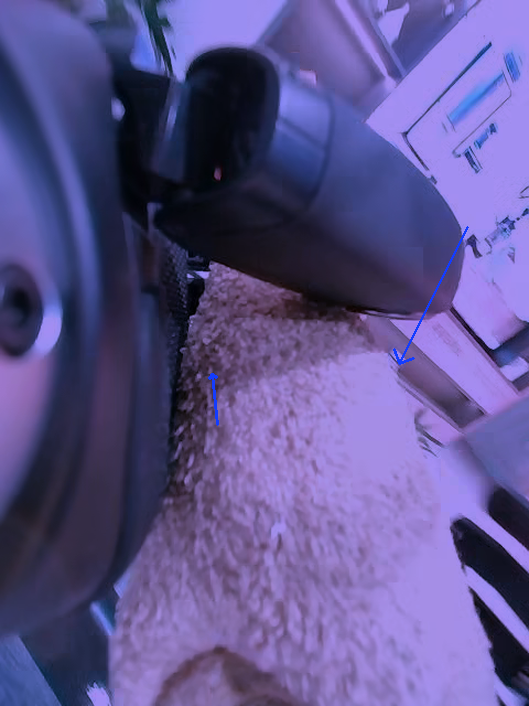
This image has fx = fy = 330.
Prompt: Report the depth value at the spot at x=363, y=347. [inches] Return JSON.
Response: {"estimate_in": 3.4}

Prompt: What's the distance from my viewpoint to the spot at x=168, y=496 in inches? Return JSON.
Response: {"estimate_in": 2.8}

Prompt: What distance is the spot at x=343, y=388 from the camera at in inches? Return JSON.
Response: {"estimate_in": 3.2}

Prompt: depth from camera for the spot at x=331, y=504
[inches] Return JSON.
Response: {"estimate_in": 2.7}

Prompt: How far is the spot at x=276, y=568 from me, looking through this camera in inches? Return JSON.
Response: {"estimate_in": 2.5}

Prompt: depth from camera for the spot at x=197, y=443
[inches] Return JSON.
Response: {"estimate_in": 2.9}

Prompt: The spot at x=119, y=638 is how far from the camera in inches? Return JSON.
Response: {"estimate_in": 2.5}

